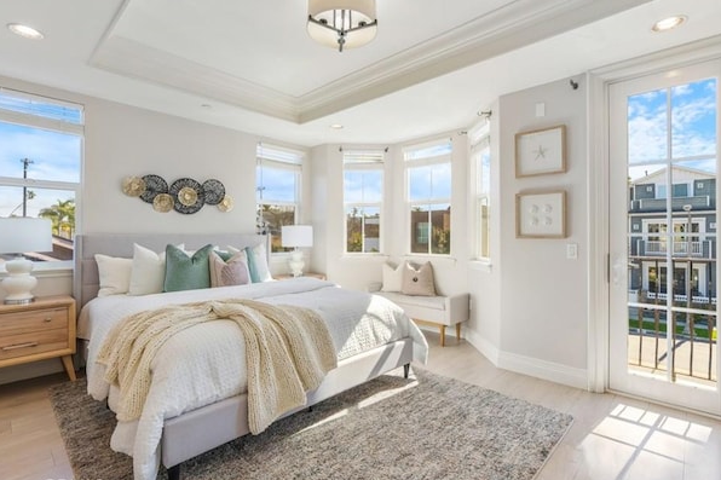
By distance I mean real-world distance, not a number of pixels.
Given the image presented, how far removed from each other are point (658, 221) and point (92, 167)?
185 inches

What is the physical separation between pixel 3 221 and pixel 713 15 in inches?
188

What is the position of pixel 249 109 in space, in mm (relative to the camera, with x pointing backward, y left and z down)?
(-3818, 1118, -1322)

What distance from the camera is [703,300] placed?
2.56 m

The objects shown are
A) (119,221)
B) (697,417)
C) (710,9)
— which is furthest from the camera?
(119,221)

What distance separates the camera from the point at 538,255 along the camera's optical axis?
320 cm

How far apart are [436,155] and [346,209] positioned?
1411mm

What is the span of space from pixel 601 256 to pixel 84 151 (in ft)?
14.8

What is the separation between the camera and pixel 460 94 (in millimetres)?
3374

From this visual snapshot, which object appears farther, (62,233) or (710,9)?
(62,233)

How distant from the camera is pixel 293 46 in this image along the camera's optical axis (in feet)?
9.67

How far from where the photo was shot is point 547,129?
310cm

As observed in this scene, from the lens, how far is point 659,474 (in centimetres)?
193

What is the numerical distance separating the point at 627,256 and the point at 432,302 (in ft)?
6.24

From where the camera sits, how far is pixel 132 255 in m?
3.57

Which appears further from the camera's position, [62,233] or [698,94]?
[62,233]

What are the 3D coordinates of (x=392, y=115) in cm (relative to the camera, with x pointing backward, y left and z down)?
(-394, -34, -130)

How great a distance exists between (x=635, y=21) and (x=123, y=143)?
13.7ft

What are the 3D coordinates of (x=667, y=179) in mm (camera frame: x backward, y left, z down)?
(-2680, -2177, -430)

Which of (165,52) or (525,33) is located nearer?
(525,33)

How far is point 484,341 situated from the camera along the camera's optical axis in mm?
3841

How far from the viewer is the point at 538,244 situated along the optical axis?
3.20 m

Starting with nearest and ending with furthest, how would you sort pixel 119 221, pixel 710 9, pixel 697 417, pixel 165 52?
pixel 710 9 < pixel 697 417 < pixel 165 52 < pixel 119 221
